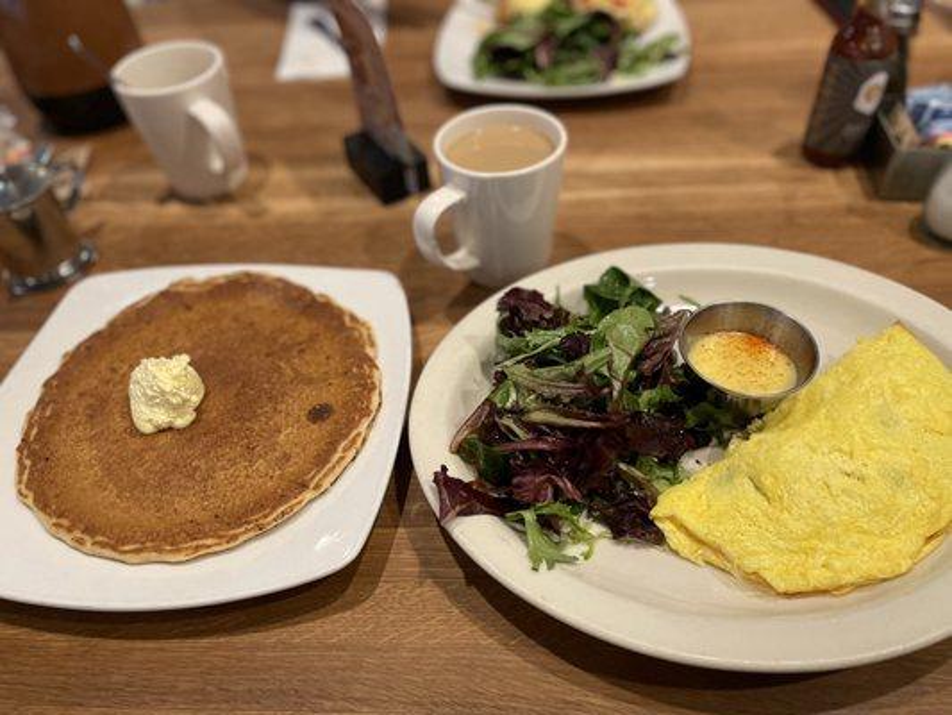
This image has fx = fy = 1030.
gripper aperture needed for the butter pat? 1.5 inches.
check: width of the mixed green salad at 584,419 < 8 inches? Yes.
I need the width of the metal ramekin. 2.7 inches.
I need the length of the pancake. 7.5 inches.
